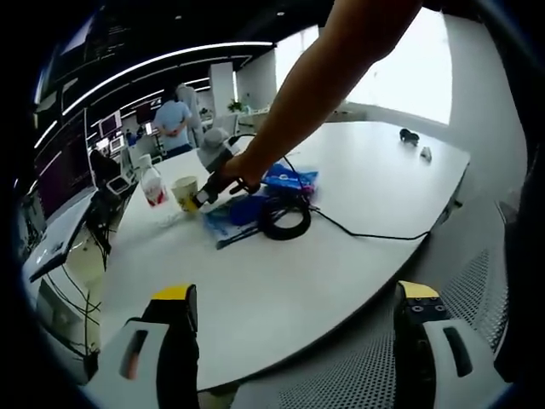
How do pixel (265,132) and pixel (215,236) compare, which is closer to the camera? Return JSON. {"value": "pixel (265,132)"}
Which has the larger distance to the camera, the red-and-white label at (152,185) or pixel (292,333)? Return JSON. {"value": "red-and-white label at (152,185)"}
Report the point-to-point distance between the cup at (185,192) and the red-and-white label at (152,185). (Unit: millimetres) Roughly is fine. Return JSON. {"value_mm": 85}
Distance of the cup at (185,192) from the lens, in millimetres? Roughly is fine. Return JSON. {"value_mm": 367}
